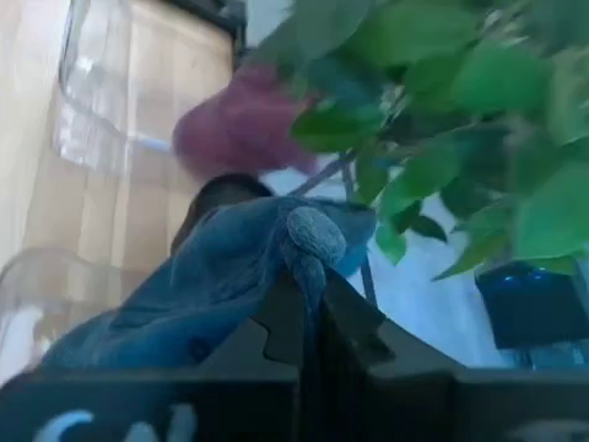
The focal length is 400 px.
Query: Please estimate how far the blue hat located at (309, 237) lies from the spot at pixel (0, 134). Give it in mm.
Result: 406
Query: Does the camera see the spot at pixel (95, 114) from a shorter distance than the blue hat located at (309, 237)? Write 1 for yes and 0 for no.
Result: 0
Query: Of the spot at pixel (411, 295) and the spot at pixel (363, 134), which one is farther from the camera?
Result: spot at pixel (411, 295)
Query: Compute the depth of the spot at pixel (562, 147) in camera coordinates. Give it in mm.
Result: 131
